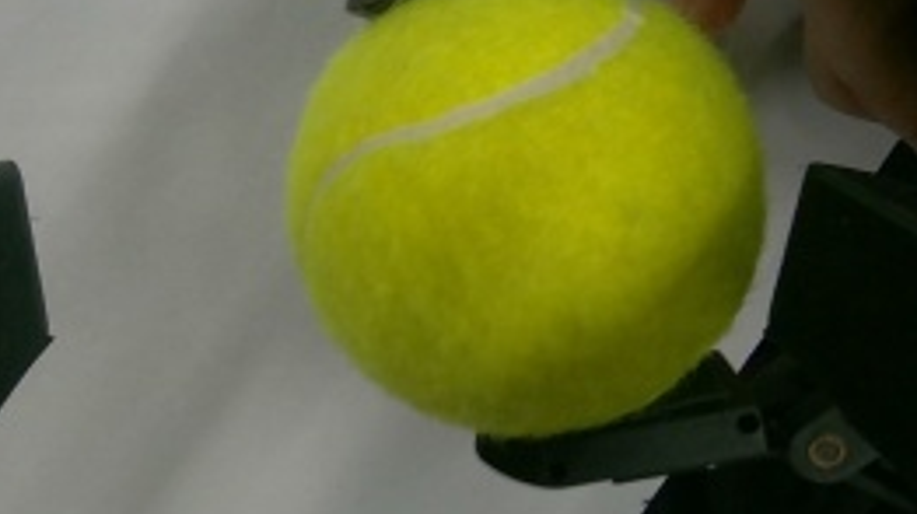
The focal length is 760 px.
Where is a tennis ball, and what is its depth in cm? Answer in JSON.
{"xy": [526, 211], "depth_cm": 8.5}
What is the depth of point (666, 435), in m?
0.110
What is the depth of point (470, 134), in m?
0.086
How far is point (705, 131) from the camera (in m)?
0.090
